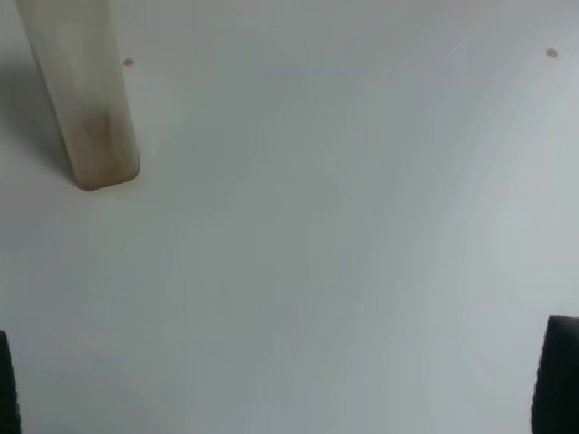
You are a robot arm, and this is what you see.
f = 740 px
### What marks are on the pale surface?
small brown spots

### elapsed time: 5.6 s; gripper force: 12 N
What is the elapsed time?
The elapsed time is 5.6 s.

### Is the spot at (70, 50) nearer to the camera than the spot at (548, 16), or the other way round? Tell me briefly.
Going with the spot at (70, 50).

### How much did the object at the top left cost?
I can't tell its price from the photo.

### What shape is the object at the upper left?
It is a long, narrow block shape with slightly rounded corners.

